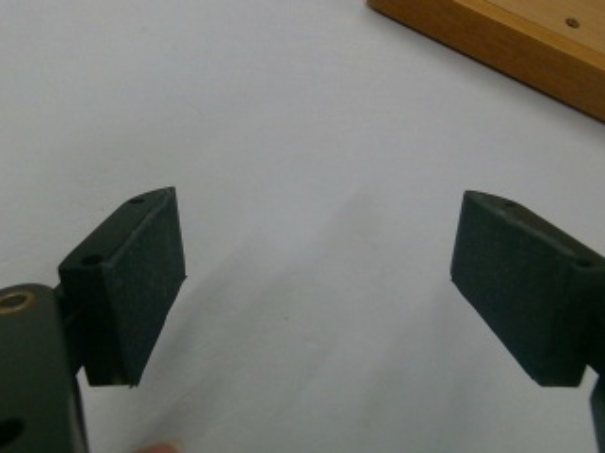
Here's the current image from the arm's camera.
What's the range from the camera to the point at <301, 284>? Answer: The point at <301, 284> sits about 13 cm away.
camera to the point at <322, 85> distance pls Answer: That's 17 cm.
Which is the more faraway one, the point at <445, 127> or the point at <560, 335>? Answer: The point at <445, 127> is more distant.
does the point at <583, 416> sit further than 30 cm away from the lens Answer: no
